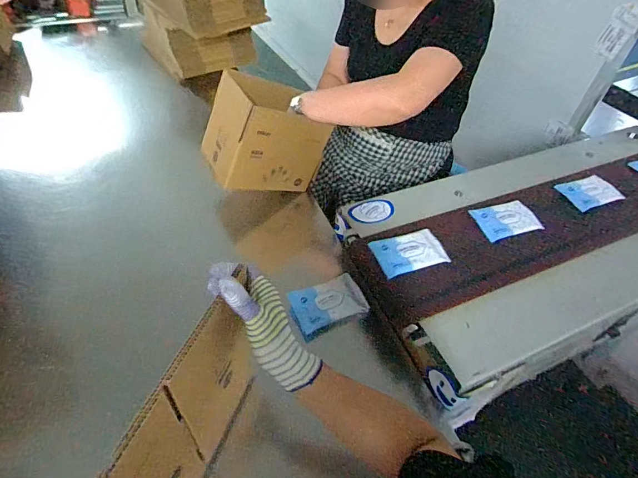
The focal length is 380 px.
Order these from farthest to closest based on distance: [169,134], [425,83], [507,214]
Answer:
[169,134]
[507,214]
[425,83]

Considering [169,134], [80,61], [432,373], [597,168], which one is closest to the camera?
[432,373]

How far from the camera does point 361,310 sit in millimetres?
765

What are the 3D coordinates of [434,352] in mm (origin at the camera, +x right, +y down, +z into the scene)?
(198, 195, 659)

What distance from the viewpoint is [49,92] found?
2.083 m

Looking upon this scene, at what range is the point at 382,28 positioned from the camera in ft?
3.369

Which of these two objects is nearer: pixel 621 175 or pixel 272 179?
pixel 272 179

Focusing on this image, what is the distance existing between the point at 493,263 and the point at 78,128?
2.345 metres

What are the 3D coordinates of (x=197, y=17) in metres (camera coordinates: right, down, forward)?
(-0.424, -0.769, 1.337)

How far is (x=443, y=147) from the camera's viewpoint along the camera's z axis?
1185 millimetres

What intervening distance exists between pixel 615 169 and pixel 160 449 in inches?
58.65

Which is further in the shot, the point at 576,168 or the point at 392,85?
the point at 576,168

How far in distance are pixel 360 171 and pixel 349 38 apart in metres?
0.384

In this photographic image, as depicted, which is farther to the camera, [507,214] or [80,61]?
[80,61]

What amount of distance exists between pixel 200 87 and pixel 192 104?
181 mm

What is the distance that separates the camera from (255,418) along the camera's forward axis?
29.29 inches

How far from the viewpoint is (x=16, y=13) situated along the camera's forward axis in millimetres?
1947

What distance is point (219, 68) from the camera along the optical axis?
1.479m

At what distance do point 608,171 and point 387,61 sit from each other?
2.782 ft

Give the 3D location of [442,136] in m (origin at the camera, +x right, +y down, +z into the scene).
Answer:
(0.368, -0.306, 1.150)

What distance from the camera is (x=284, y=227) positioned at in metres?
1.050

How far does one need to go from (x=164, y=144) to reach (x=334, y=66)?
1056 mm

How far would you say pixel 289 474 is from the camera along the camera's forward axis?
0.700 m
